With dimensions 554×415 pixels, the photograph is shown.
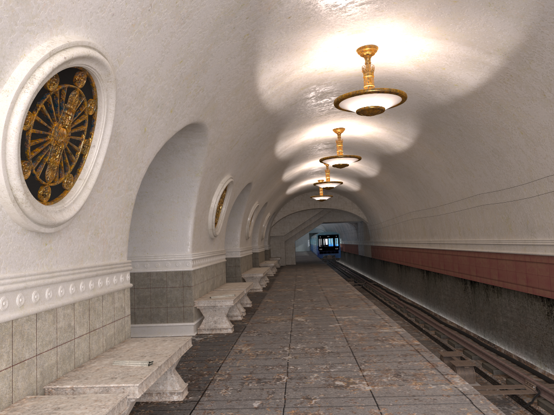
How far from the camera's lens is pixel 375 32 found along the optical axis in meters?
6.20

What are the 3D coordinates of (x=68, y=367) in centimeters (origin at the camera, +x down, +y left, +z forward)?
(112, 145, 335)

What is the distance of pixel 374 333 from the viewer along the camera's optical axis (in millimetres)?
6814

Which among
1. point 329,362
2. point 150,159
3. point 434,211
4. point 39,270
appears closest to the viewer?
point 39,270

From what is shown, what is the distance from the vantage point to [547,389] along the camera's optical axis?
6.57m

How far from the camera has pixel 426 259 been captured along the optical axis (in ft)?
49.0

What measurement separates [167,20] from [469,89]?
523 cm

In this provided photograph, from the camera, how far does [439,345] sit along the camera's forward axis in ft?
35.7

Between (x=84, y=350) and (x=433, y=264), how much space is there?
12224 mm

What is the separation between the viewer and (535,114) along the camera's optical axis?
21.6 feet

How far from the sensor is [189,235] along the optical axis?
733 centimetres

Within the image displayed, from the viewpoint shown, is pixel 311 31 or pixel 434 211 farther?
pixel 434 211

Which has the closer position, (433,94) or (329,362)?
(329,362)

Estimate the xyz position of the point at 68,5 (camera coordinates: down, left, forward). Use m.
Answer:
(-1.12, 1.15, 2.66)

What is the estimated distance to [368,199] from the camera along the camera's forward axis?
21560mm

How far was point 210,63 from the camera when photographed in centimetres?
490

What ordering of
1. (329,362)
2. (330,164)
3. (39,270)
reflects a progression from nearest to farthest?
1. (39,270)
2. (329,362)
3. (330,164)

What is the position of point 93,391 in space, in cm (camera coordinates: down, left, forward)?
(115, 114, 299)

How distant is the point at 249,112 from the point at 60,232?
4478 mm

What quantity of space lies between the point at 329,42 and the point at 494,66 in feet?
7.23

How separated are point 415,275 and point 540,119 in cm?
1096

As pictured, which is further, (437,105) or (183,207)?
(437,105)

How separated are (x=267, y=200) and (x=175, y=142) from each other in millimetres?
11194
